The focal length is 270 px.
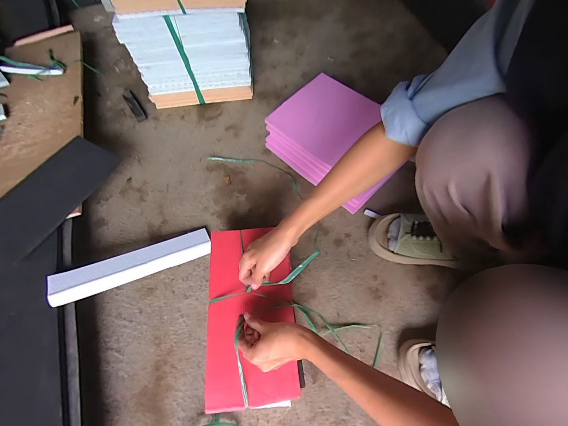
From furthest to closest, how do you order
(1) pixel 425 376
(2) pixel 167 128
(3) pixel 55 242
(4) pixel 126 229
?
(2) pixel 167 128
(4) pixel 126 229
(3) pixel 55 242
(1) pixel 425 376

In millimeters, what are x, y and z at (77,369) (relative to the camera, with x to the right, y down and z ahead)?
(-336, 255, 443)

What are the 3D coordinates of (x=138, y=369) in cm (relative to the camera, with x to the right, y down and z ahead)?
(-26.0, 27.8, 48.5)

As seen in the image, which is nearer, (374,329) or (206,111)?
(374,329)

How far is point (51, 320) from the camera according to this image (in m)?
0.494

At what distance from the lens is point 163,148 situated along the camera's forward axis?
722 mm

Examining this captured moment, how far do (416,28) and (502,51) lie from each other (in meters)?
0.854

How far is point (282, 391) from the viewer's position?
413mm

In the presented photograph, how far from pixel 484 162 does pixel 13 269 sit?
76.0 cm

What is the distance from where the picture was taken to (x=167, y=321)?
0.522 meters

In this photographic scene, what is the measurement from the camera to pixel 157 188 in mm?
669

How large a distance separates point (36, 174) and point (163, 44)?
1.329 ft

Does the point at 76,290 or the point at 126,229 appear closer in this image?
the point at 76,290

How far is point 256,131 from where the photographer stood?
0.740 metres

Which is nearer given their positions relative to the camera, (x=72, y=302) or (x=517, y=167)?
(x=517, y=167)

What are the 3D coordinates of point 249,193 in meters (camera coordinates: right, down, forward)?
(-0.082, -0.046, 0.654)

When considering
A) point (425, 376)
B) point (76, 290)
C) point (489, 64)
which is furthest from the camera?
point (76, 290)

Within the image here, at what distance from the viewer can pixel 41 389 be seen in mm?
443

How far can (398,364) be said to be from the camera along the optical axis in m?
0.466

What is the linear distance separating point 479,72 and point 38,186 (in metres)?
0.745

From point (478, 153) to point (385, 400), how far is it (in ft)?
0.828

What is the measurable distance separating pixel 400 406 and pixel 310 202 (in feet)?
0.811

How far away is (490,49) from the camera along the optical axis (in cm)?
21.6
